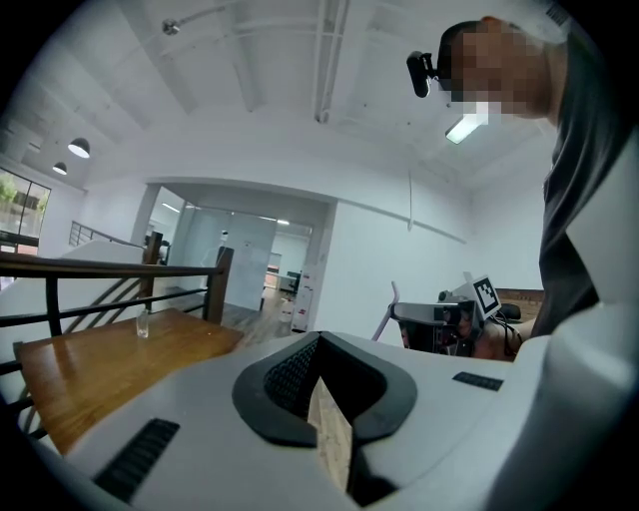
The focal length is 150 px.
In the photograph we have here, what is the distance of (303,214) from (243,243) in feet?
5.67

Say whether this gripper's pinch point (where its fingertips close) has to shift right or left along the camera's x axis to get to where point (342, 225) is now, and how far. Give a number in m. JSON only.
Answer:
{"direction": "right", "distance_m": 0.306}

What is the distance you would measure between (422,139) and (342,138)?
122.2cm

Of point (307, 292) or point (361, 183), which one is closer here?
point (361, 183)

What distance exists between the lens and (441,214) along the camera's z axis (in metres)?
1.92

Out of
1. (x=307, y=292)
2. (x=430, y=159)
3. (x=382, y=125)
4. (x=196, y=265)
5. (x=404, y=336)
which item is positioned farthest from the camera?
(x=196, y=265)

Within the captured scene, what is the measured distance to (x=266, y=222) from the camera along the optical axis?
3.77 metres

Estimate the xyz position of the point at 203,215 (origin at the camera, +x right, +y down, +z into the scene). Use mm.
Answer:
(-3274, -1171, 3651)

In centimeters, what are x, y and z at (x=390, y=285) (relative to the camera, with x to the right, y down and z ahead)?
(94.9, 39.1, 181.8)

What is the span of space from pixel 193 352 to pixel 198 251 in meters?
4.14

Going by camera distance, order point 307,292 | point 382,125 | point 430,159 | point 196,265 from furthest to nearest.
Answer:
1. point 196,265
2. point 307,292
3. point 430,159
4. point 382,125

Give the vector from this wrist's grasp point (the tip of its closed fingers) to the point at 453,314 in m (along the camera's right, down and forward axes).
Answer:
(0.196, 0.035, 0.061)

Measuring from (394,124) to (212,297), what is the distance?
333.9 cm

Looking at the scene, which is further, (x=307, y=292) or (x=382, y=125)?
(x=307, y=292)

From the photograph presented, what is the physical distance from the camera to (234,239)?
366.8 centimetres

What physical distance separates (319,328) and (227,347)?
1245 mm

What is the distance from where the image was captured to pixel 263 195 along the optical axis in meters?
3.69

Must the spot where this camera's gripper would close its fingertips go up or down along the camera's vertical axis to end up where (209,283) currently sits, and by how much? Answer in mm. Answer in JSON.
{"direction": "down", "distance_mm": 262}

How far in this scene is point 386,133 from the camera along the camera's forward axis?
5.801 feet

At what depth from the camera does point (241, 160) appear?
173.3 centimetres

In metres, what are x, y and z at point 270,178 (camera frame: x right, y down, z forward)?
(-0.597, -0.983, 1.737)

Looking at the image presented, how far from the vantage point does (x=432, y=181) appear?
1962 mm

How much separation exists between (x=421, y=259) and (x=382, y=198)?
1.02 m

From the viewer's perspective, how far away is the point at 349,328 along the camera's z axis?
1.75 m

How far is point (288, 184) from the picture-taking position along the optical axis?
5.733 feet

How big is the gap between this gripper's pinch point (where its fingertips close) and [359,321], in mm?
1901

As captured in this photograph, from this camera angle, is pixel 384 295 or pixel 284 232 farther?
pixel 284 232
